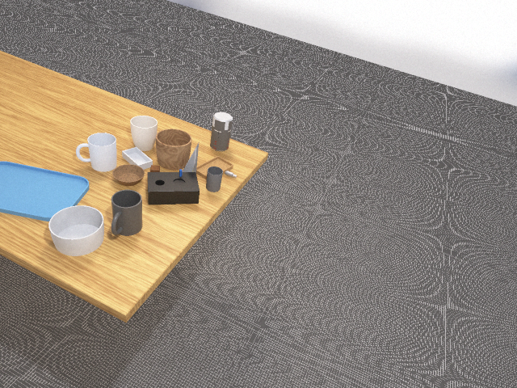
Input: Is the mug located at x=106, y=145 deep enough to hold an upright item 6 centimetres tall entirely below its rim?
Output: Yes
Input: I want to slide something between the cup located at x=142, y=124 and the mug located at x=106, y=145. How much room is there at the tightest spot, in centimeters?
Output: About 8 centimetres
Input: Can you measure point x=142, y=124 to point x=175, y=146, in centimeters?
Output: About 21 centimetres
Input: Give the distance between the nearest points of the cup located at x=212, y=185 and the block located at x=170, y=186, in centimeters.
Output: About 3 centimetres
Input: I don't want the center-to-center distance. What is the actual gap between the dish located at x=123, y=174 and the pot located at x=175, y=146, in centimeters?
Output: About 7 centimetres
